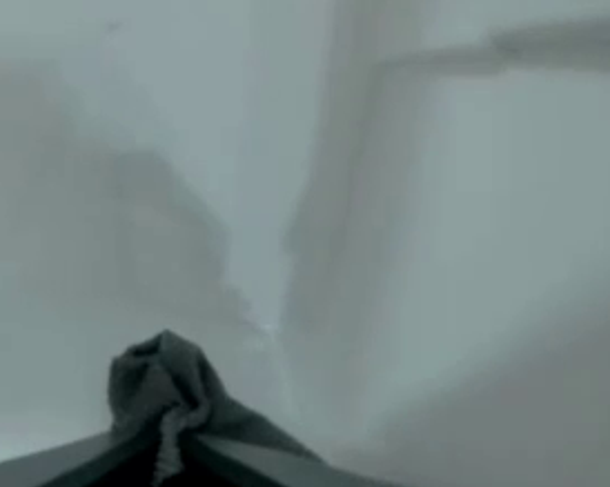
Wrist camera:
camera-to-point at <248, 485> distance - 70 mm
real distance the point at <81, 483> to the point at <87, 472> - 5 mm
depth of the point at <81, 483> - 55 mm
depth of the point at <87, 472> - 59 mm
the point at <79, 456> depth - 64 mm
